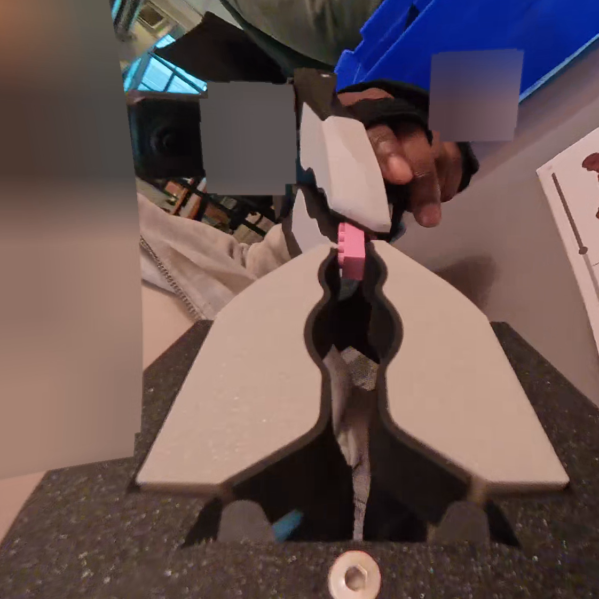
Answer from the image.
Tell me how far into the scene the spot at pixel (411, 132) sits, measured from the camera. 21.1 cm.
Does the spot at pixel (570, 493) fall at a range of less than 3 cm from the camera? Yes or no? No.
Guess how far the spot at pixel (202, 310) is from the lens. 30.7 cm.
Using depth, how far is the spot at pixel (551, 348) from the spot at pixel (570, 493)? 16.9 cm.
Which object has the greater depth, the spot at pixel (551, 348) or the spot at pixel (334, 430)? The spot at pixel (334, 430).
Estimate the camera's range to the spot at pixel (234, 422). 7.5 cm.
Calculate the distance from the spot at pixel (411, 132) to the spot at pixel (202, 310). 18.1 cm.
